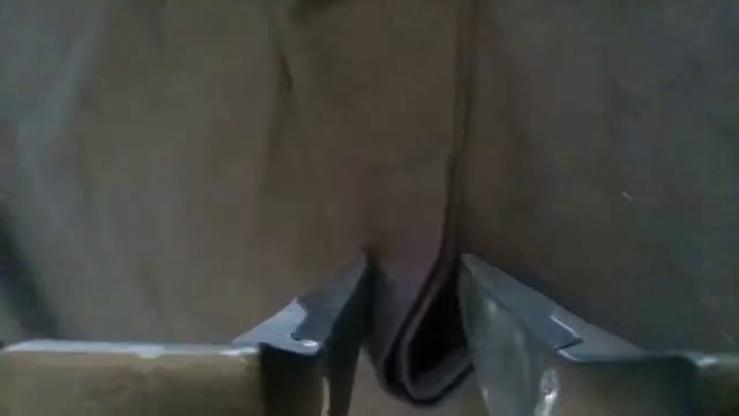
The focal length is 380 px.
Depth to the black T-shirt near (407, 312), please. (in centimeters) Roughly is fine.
11 cm
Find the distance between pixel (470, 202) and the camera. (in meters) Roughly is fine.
0.10 m
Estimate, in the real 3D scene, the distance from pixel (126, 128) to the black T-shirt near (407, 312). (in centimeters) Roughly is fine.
13 cm
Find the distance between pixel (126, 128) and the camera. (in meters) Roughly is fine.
0.15 m
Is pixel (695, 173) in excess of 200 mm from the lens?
no
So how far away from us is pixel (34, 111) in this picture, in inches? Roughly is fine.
6 in
